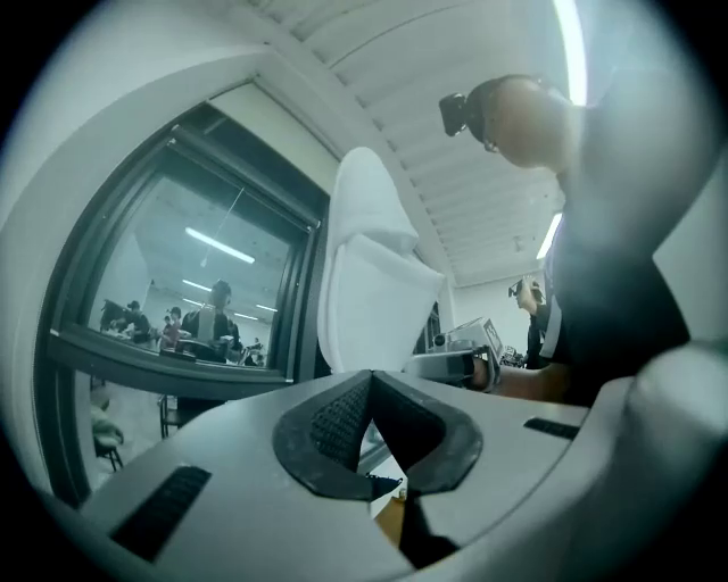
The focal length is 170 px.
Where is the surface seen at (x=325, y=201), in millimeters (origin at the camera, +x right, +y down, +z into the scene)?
(-254, -546, 995)

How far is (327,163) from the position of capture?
1030 mm

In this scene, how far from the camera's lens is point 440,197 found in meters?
1.822

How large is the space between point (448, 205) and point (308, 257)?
191.8cm

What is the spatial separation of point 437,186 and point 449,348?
2042mm

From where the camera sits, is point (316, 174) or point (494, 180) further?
point (494, 180)

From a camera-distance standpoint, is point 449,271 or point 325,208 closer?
point 325,208

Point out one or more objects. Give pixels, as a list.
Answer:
- slipper (371, 290)

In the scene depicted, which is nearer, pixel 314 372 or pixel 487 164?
pixel 314 372

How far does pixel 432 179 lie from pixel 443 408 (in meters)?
2.106

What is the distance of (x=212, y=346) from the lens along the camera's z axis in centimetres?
47.7

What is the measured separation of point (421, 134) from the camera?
3.901 feet

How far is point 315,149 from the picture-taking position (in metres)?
0.955

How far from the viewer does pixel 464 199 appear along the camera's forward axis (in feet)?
5.899

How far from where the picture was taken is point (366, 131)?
1.086 m

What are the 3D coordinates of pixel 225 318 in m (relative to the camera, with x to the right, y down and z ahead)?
(-0.550, 0.118, 0.558)

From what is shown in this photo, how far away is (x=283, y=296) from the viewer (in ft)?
2.578

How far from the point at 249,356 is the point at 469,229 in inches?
111.78
